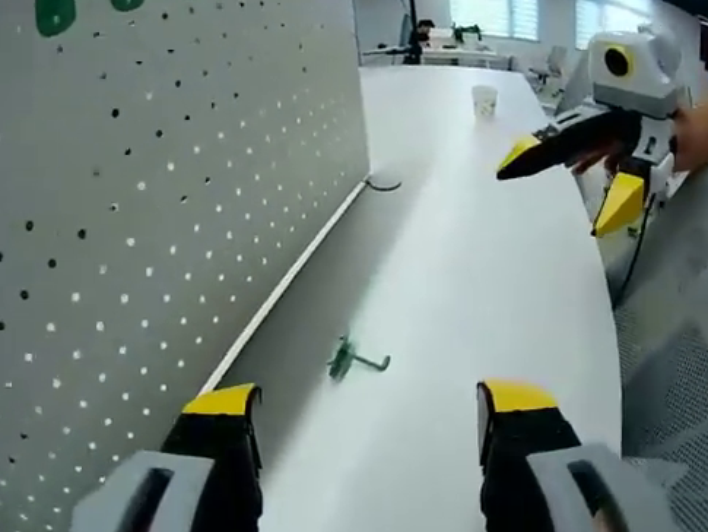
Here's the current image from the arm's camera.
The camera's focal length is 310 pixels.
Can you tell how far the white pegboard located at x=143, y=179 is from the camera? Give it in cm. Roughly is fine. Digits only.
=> 16
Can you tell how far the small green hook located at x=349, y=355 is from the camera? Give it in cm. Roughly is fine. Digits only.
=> 26
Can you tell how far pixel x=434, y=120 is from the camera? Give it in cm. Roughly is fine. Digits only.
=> 69
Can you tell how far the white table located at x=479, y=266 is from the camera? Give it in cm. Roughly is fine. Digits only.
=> 32
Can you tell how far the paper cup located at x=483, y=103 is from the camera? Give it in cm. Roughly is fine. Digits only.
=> 66
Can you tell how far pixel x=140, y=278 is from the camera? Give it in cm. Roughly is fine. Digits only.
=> 17
